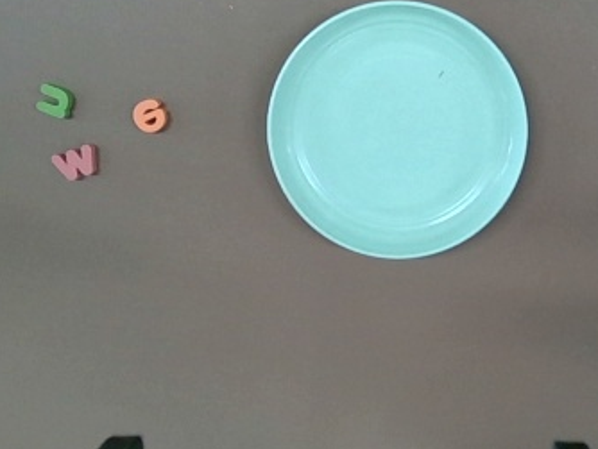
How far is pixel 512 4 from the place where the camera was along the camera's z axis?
0.503m

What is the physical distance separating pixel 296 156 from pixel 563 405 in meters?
0.316

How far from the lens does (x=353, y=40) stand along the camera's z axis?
52.3cm

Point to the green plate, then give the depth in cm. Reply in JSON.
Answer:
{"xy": [396, 127], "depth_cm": 54.1}

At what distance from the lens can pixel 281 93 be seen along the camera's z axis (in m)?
0.533

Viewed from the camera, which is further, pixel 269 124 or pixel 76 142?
pixel 76 142

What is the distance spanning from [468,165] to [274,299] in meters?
0.201

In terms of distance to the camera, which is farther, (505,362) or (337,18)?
(505,362)

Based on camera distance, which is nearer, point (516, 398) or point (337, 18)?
point (337, 18)

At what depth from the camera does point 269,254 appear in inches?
23.44

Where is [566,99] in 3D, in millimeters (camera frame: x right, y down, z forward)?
(208, -98, 514)

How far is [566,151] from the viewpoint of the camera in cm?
52.4

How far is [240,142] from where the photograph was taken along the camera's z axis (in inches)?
22.52

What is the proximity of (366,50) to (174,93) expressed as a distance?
15.9 centimetres

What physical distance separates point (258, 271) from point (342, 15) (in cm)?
22.5

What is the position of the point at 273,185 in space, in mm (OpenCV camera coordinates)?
(-20, -33, 577)

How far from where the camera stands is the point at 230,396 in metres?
0.640

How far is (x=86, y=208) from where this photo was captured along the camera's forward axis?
2.012ft
